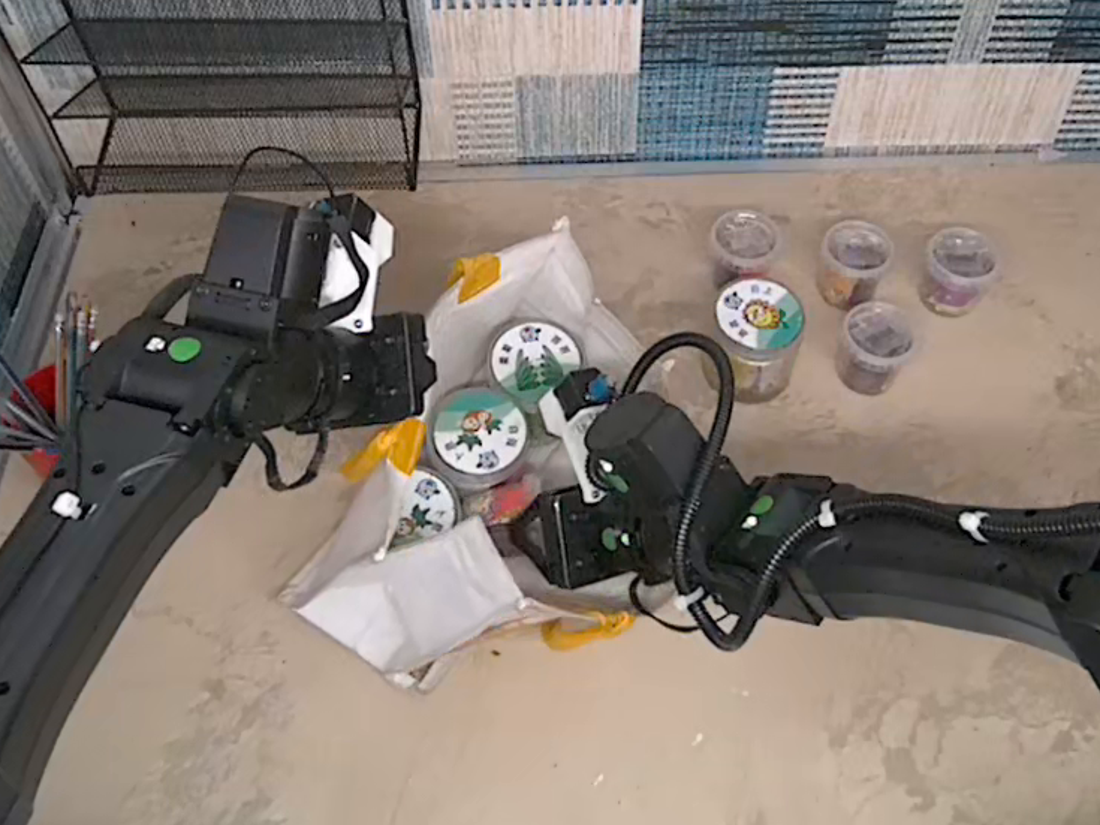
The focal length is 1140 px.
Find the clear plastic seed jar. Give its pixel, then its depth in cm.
(749, 237), 110.1 cm
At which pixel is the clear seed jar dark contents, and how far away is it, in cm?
(960, 261), 107.6 cm
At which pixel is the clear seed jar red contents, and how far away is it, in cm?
(856, 247), 108.6 cm
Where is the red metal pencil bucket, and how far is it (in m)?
(42, 385), 0.935 m
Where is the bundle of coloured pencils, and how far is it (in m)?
(75, 322), 0.910 m
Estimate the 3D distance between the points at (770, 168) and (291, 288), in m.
0.769
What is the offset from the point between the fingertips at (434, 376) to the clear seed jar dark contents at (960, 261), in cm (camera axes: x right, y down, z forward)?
46.7, -8.6, 27.5
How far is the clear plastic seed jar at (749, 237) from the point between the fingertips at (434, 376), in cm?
41.9
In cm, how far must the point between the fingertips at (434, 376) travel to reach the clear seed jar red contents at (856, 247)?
47.8
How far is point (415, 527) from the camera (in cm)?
87.1
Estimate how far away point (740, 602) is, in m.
0.664
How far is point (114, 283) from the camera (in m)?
1.143
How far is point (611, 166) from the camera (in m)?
1.262
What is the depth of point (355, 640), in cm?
89.2
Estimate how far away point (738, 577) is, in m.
0.660
